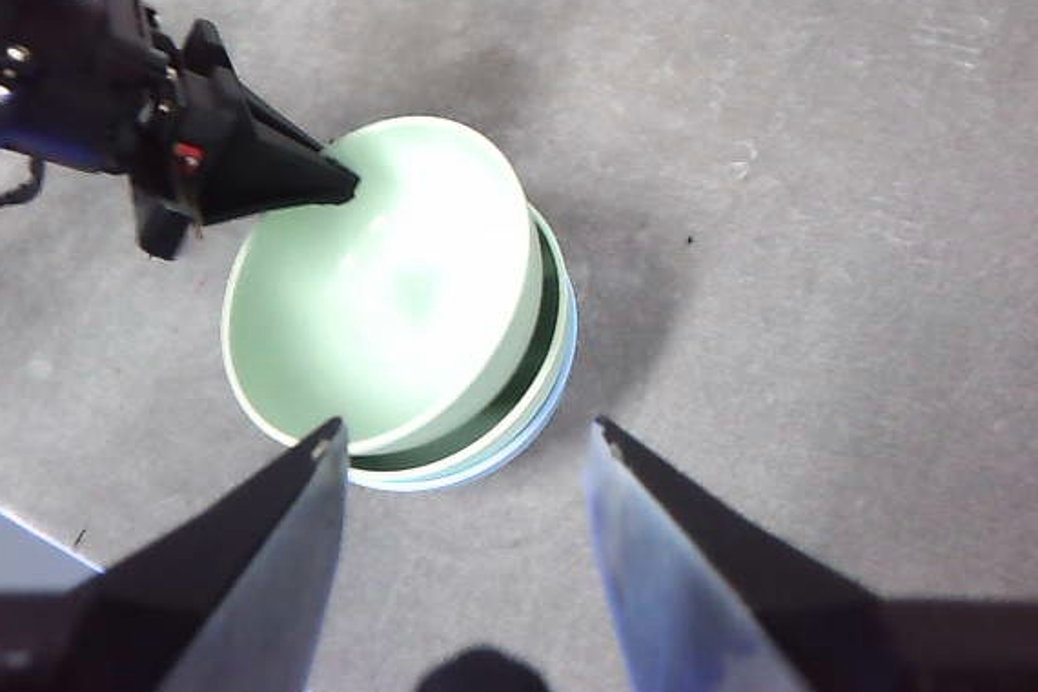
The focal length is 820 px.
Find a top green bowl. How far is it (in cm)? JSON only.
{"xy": [379, 310], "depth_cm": 36.1}
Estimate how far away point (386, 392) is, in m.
0.341
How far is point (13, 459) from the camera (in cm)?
43.5
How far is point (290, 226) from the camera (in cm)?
35.2
